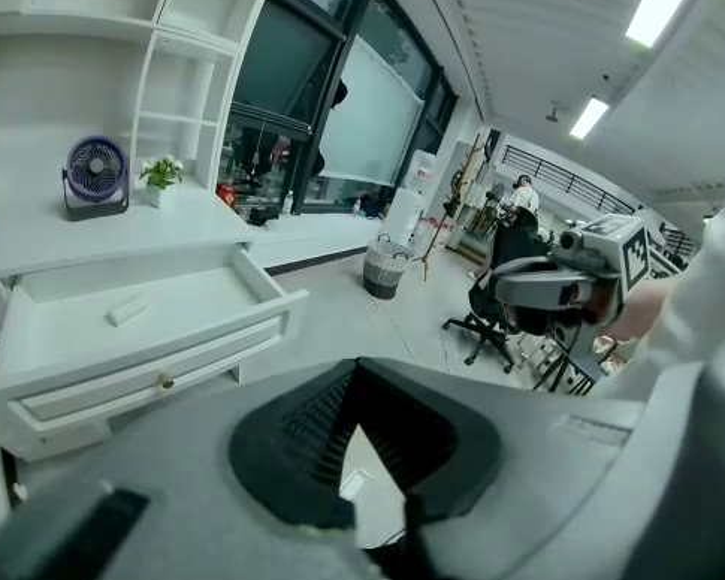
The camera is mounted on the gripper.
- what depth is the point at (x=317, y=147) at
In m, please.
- roughly 1.5 m
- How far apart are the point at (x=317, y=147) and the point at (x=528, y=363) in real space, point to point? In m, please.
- roughly 2.7 m
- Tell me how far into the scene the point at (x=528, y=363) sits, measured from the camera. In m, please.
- roughly 1.9 m
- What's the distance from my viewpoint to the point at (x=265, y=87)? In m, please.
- roughly 1.0 m
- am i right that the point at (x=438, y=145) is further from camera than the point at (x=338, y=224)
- yes
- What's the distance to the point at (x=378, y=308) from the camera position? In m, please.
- roughly 1.8 m
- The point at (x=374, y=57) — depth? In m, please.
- roughly 1.4 m
